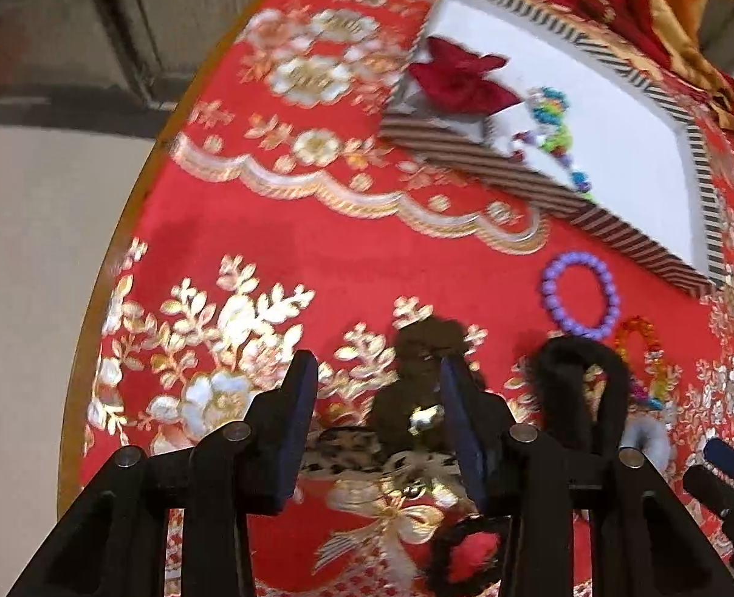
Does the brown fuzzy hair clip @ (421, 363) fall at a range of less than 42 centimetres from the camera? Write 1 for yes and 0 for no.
1
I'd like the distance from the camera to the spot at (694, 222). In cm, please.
Around 26.8 centimetres.
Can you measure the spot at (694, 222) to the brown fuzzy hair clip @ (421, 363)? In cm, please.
Looks like 33.4 centimetres.
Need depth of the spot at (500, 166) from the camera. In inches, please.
Somewhere near 8.5 inches.
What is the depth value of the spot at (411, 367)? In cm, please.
Depth: 19.3 centimetres.
